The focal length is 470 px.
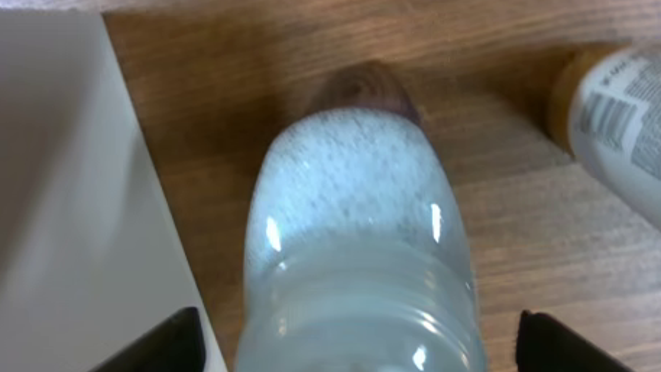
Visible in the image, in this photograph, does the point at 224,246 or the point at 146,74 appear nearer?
the point at 146,74

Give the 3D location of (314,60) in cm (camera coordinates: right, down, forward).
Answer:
(-0.6, -4.9, 18.1)

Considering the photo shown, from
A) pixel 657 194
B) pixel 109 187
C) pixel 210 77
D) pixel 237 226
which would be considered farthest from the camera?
pixel 237 226

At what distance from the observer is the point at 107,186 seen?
6.56 inches

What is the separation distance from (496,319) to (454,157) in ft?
0.26

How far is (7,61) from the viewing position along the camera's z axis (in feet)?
0.44

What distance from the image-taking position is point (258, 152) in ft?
0.64

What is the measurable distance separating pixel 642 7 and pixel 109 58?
0.667 ft

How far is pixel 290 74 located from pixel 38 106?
83 mm

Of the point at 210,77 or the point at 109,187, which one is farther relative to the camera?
the point at 210,77

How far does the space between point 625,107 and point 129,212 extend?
16.6 cm

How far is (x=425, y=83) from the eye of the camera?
18.0 centimetres

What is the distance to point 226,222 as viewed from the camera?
20.8cm

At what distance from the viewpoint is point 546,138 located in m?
0.18

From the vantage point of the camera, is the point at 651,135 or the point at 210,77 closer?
the point at 651,135

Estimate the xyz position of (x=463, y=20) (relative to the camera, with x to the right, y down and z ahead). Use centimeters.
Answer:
(5.0, -6.2, 17.1)

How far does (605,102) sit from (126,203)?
164 mm

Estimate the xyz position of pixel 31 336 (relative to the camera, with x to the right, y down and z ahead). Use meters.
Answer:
(-0.073, 0.037, 0.124)

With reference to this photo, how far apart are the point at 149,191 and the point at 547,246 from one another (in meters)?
0.17

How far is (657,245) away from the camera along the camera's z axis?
0.19m

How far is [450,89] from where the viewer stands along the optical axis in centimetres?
18.0

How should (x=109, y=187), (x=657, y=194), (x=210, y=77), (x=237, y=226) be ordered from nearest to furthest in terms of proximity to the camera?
(x=657, y=194) < (x=109, y=187) < (x=210, y=77) < (x=237, y=226)

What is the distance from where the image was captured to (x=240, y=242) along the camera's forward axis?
211 millimetres
